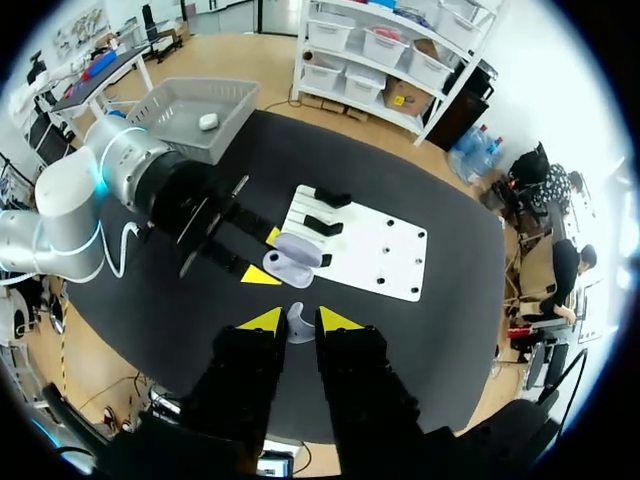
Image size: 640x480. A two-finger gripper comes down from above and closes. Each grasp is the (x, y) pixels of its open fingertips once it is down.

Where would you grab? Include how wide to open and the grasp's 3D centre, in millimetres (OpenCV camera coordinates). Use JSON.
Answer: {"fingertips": [[196, 129], [222, 119]], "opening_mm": 71, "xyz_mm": [-250, -277, 444]}

